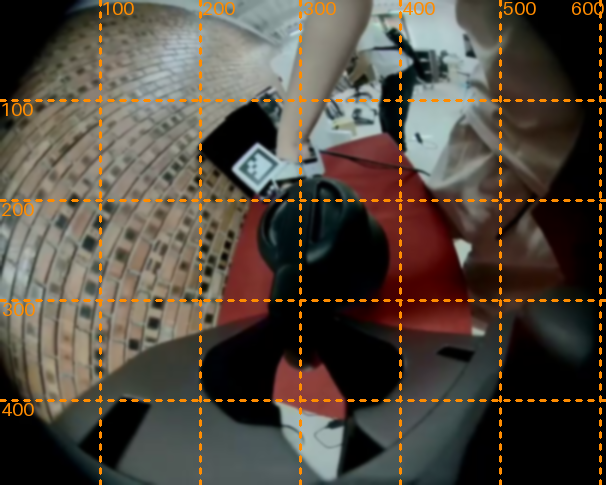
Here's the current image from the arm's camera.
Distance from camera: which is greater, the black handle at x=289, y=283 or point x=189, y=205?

Point x=189, y=205.

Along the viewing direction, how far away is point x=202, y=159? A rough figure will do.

0.63 m.

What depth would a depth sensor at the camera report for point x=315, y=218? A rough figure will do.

0.10 m.

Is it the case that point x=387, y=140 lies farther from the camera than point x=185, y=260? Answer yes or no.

No.

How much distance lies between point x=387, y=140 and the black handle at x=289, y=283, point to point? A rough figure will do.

0.63 m.

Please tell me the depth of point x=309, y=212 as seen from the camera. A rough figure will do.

0.10 m.

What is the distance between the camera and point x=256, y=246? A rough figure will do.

0.45 m.

